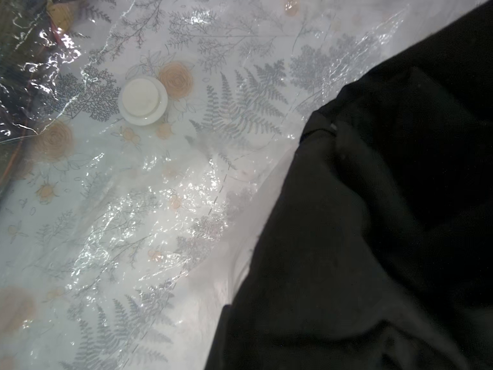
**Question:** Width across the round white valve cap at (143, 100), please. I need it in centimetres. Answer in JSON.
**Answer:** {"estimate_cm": 5.6}

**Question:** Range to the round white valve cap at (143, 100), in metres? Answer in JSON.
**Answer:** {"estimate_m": 0.247}

